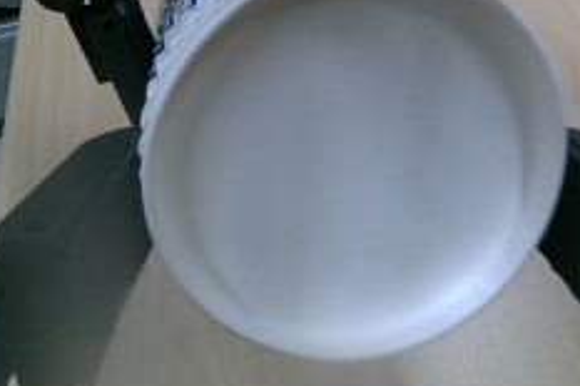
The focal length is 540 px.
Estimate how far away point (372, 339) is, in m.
0.084
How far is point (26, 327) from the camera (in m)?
0.065
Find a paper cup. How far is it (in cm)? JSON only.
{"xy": [354, 123], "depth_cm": 6.6}
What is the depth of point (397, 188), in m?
0.072
